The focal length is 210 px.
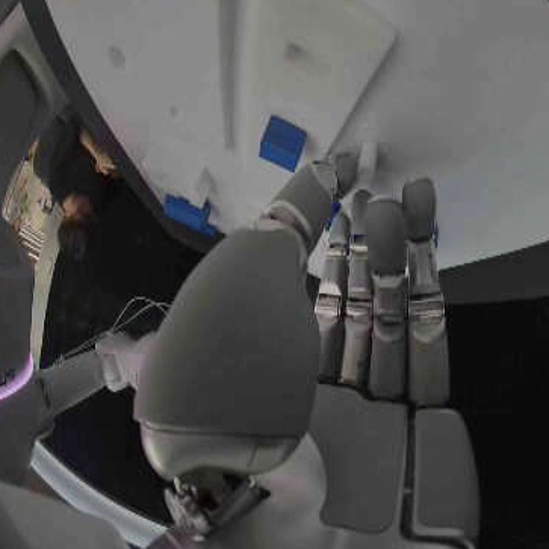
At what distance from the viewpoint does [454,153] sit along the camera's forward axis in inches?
2.77

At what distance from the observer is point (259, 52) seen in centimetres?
6.9

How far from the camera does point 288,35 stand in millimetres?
58

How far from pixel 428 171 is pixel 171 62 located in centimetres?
15.1

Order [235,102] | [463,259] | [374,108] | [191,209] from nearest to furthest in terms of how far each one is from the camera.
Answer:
[374,108] < [235,102] < [463,259] < [191,209]

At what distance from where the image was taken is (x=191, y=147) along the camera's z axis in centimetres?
15.5

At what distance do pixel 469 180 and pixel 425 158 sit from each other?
1.16 inches

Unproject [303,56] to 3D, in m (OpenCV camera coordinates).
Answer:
(0.009, -0.069, 0.063)

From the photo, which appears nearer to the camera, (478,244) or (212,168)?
(478,244)

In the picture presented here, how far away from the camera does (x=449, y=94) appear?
2.01 inches

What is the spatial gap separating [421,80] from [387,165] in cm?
5.0

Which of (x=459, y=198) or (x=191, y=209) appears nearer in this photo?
(x=459, y=198)

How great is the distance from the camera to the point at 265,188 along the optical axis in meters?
0.17

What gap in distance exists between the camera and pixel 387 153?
3.74 inches

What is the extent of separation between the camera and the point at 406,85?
0.06 m

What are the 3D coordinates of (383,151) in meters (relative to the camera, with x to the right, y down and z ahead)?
(0.059, -0.055, 0.096)

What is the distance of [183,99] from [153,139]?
80 mm

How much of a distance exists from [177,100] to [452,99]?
150mm

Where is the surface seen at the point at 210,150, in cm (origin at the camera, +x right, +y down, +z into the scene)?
(-5.2, -7.8, 15.0)

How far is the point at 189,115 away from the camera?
0.12m

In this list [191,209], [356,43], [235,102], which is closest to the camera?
[356,43]

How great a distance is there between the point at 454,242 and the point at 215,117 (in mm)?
190
